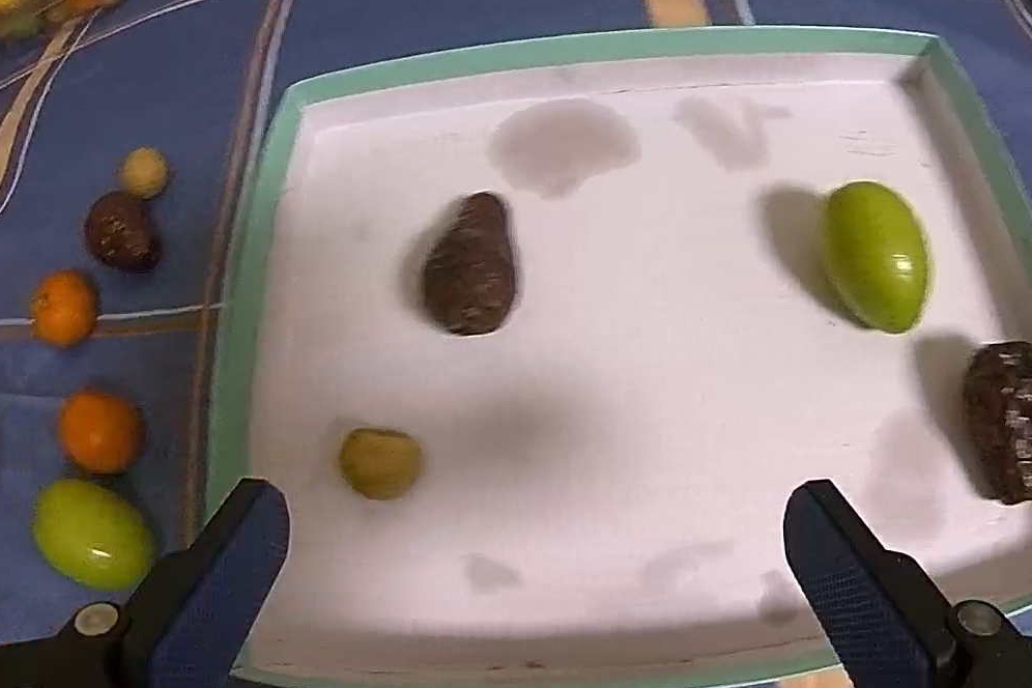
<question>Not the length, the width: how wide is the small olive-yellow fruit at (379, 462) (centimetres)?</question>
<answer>2.6 centimetres</answer>
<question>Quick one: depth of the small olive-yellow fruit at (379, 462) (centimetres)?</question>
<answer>18.3 centimetres</answer>
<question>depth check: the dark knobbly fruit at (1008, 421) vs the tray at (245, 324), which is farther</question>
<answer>the tray</answer>
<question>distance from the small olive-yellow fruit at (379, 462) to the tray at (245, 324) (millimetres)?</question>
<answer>73 millimetres</answer>
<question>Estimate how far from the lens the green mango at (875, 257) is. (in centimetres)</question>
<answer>18.1 centimetres</answer>
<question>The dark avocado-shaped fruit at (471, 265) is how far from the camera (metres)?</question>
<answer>0.195 metres</answer>
